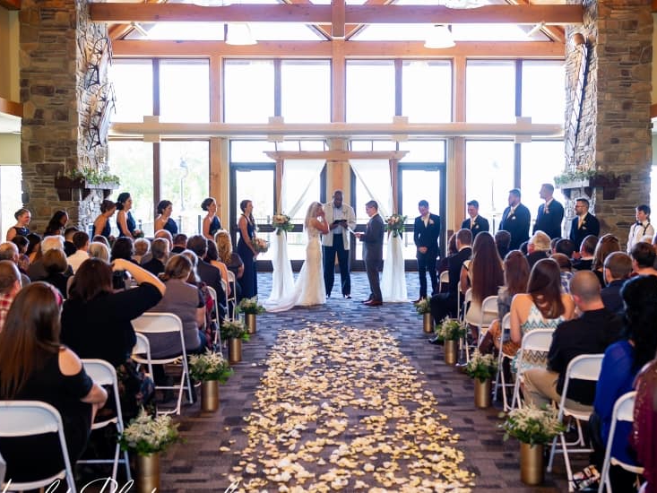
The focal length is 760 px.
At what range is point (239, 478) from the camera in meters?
4.05

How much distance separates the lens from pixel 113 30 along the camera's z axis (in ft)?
49.2

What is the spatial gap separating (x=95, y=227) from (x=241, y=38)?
3600mm

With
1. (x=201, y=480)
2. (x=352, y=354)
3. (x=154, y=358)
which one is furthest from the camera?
(x=352, y=354)

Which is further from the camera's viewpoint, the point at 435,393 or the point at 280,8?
the point at 280,8

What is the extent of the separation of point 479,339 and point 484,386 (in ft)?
2.93

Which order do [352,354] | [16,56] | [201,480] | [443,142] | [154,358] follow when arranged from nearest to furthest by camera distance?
[201,480] → [154,358] → [352,354] → [16,56] → [443,142]

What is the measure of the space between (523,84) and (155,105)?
749cm

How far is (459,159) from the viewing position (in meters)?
15.1

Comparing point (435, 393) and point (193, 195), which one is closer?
point (435, 393)

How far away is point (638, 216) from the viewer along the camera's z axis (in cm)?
931

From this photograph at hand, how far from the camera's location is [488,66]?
603 inches

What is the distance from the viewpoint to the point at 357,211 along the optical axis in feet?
49.5

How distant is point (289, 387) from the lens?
237 inches

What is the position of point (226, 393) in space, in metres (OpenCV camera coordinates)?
(-0.79, 1.14, 5.89)

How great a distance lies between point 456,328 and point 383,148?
8.75 meters

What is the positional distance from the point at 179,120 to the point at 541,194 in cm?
825

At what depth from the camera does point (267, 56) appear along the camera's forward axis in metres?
15.3

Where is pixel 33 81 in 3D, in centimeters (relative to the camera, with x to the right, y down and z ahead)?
(-428, -241, 1123)

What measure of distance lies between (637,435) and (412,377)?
380 cm

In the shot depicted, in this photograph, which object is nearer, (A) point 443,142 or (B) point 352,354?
(B) point 352,354

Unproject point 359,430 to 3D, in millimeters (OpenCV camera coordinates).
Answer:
(203, 1188, 4875)

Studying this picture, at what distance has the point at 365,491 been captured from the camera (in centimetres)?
384
